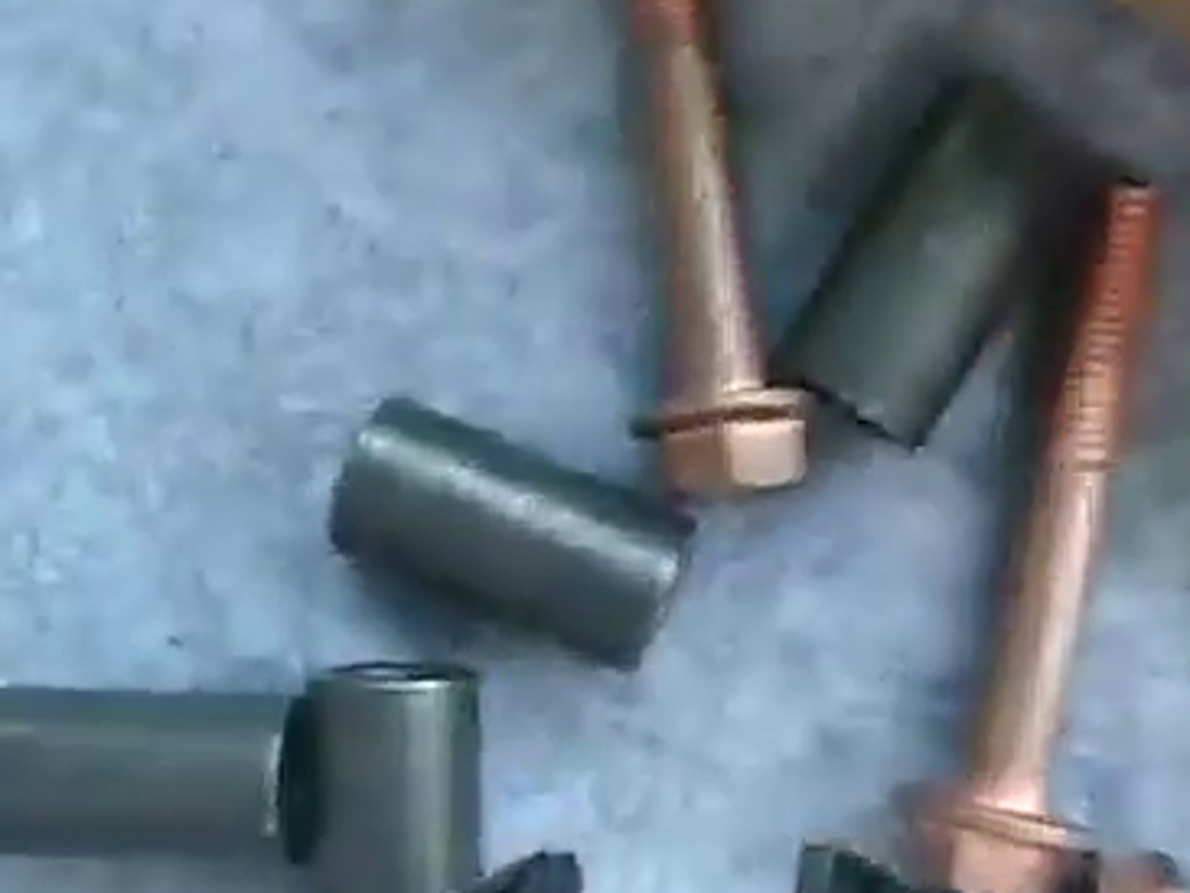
### Along the viewing direction, how far away is the bolt at (989, 839) in inches? A rough figure will do. Digits only.
6

### Please check if the dark metal sleeve at (552, 549)'s width goes beyond 1.5 inches. Reply YES or NO.
NO.

